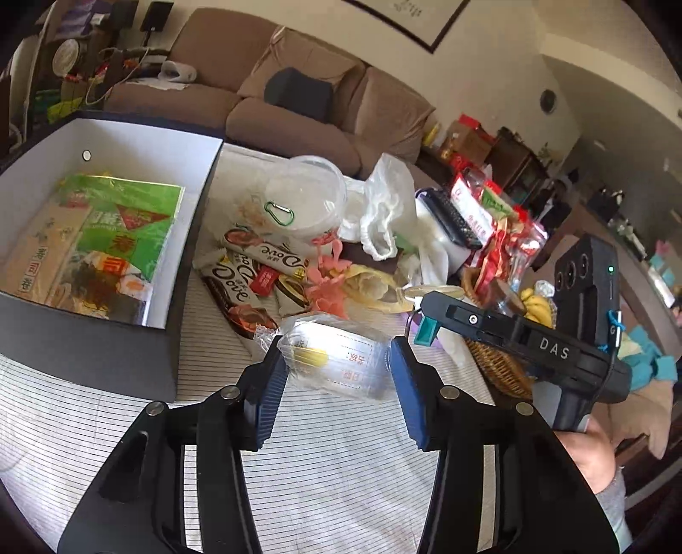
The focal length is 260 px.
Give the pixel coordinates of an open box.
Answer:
(107, 341)

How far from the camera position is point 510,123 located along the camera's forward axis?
190.8 cm

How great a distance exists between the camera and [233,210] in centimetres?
36.6

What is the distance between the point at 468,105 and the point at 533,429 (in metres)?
2.499

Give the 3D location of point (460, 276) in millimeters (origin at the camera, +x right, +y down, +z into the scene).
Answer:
(287, 3, 572)

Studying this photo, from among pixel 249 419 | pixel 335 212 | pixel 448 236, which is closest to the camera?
pixel 249 419

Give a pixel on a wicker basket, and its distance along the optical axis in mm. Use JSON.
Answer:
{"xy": [499, 362], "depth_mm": 343}

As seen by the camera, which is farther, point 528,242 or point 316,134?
point 316,134

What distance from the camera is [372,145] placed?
1.376 meters

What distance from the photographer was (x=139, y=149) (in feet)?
0.886

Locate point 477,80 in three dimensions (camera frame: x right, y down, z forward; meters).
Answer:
(1.193, -1.664, 1.545)

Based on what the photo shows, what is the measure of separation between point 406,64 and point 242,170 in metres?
1.742

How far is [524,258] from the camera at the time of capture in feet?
1.634

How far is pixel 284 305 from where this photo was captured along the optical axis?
29.2 centimetres

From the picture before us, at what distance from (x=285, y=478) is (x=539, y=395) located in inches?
8.13

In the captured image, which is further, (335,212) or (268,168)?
(268,168)

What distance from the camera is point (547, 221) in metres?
2.363

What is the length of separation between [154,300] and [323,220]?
0.202 meters

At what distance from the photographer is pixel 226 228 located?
1.038 feet
